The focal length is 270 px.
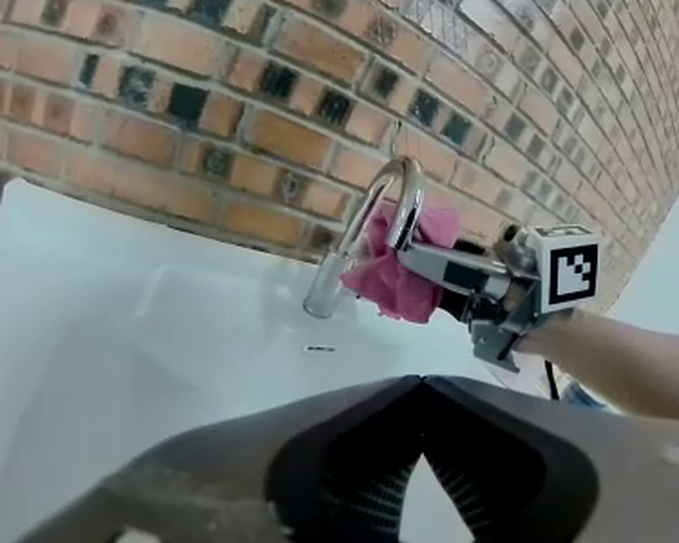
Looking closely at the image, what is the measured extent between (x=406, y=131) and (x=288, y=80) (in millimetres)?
176

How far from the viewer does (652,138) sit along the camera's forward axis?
413mm

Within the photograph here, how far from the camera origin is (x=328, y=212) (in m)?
0.41

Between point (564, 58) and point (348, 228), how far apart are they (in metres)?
0.51

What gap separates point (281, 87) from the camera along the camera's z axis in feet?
1.00

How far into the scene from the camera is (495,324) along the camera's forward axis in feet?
0.77

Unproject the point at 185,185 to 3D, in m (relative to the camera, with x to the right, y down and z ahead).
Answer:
(-0.211, -0.109, 0.351)

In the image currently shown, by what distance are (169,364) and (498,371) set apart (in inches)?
19.38

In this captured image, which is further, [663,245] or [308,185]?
[663,245]

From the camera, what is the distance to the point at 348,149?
361 mm

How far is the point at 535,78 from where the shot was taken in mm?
318

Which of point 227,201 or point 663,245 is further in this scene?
point 663,245

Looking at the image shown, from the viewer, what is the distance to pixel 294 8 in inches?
9.86

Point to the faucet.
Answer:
(366,219)

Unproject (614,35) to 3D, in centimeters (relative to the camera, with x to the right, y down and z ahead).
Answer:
(56.0, -50.5, 25.8)

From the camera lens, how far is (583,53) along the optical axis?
0.29 metres

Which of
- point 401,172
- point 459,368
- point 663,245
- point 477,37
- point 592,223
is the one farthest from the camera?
point 663,245

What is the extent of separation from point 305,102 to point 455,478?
15.26 inches
